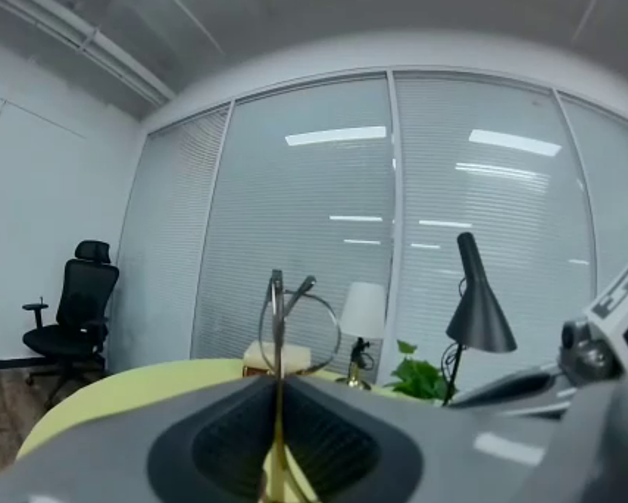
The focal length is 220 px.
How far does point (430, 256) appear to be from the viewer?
38.32 inches

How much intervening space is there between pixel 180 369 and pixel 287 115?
4.875 feet

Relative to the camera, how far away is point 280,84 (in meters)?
1.333

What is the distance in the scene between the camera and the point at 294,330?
1039 mm

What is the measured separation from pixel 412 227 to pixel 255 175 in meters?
0.910

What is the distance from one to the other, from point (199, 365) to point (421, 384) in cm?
70.9

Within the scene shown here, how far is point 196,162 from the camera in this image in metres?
1.445

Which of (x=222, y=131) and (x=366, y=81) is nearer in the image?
(x=366, y=81)

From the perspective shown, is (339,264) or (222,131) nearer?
(339,264)

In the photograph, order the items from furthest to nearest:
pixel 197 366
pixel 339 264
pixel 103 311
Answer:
pixel 103 311
pixel 339 264
pixel 197 366

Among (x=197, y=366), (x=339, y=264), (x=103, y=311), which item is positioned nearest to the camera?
(x=197, y=366)

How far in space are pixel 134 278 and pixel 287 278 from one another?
53.43 inches

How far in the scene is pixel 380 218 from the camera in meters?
1.045

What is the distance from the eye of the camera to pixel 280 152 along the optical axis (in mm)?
1260

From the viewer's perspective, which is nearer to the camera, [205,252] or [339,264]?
[339,264]

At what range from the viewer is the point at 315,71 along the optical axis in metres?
1.318

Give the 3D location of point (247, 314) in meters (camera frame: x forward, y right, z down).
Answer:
(1.117, -0.348, 0.337)

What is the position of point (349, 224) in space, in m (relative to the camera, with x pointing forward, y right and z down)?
(1.077, 0.170, -0.131)

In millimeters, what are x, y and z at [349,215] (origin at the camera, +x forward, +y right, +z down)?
(1085, 173, -175)

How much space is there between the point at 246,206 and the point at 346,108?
32.73 inches

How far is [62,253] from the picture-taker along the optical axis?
1.127 metres

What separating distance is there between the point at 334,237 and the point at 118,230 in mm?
2037

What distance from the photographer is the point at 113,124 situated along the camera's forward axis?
1.507 metres
